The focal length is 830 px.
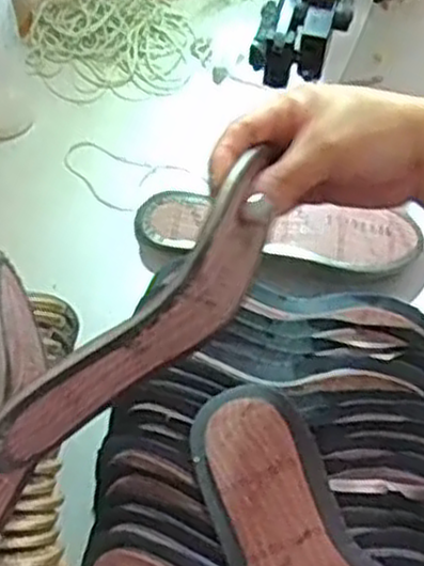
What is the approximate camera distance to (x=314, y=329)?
59.2 cm

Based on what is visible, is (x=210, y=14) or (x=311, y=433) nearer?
(x=311, y=433)

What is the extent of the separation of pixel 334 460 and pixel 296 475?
30 mm

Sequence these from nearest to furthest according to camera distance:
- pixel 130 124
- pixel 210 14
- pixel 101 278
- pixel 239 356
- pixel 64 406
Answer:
pixel 64 406
pixel 239 356
pixel 101 278
pixel 130 124
pixel 210 14

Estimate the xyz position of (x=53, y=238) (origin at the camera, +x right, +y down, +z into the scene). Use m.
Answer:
(-0.136, -0.038, 0.706)

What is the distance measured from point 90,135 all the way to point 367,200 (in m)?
0.36

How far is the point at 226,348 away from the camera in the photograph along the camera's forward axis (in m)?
0.59

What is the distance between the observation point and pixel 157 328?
1.387 feet

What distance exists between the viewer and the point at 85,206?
0.72m

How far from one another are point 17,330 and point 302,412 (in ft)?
0.66

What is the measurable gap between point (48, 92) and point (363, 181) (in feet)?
1.40

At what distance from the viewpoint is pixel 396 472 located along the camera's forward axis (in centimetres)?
53.4

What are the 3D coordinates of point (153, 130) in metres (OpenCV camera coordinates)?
(-0.054, -0.139, 0.754)

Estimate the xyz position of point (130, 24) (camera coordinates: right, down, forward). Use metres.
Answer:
(-0.079, -0.252, 0.809)

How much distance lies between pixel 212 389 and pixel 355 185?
19.3 cm

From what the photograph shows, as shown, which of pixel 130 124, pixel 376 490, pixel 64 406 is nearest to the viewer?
pixel 64 406

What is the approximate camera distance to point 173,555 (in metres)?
0.52

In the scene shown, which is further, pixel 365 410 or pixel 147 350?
pixel 365 410

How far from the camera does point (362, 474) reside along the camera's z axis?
0.52 meters

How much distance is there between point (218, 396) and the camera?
0.55 metres

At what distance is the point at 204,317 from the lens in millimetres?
440

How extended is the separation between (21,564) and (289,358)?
232mm

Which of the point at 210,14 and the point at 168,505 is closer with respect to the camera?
the point at 168,505
